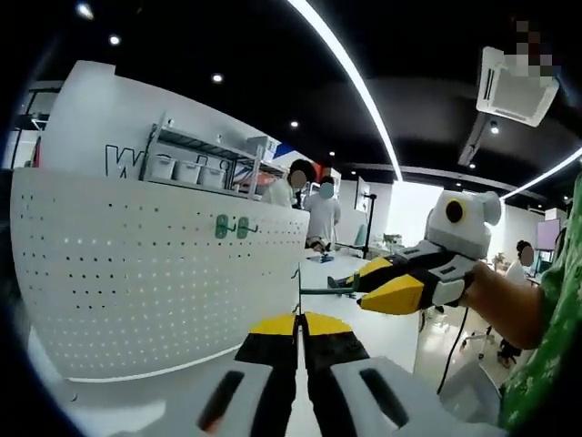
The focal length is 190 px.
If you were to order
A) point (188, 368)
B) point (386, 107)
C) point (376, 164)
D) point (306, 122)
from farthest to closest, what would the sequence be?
point (376, 164) → point (306, 122) → point (386, 107) → point (188, 368)

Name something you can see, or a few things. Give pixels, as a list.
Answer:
- green mounting plate [300, 287]

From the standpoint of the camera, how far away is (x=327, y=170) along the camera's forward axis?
5.24 meters

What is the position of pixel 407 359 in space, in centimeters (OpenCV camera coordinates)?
(32.7, 40.1, 39.1)

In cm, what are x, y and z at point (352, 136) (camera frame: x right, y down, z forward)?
(119.9, -189.9, 377.6)

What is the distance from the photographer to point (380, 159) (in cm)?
479.4

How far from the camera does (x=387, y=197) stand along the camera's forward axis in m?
5.09

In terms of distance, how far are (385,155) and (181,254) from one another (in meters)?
5.11

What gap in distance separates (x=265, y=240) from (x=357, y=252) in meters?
1.99

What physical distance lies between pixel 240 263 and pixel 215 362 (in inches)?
9.88

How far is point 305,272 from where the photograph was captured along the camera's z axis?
1.21 metres

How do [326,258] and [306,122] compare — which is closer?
[326,258]

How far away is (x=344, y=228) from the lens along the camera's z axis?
541.4 centimetres

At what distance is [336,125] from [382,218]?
2.93m

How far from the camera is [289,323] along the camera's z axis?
9.2cm

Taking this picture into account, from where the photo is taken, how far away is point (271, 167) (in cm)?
303.9

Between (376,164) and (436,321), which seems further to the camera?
(376,164)

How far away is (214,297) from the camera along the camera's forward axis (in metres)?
0.34
